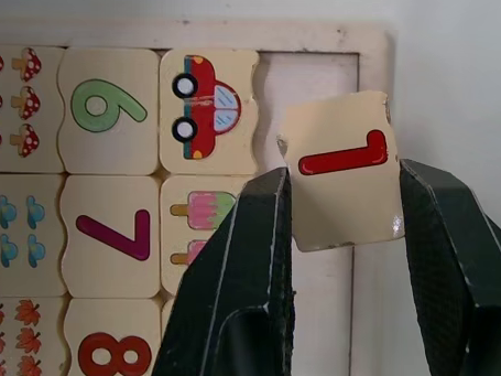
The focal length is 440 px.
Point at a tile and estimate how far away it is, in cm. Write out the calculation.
Pixel: (107, 84)
Edge pixels: (108, 50), (108, 173)
Apparent span = 173 - 50 = 123 px
Real span ~ 3.5 cm
Distance from the camera = focal length * real span / apparent span = 440 * 3.5 / 123 = 12.5 cm
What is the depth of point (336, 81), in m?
0.127
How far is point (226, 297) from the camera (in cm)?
6.2
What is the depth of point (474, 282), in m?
0.063
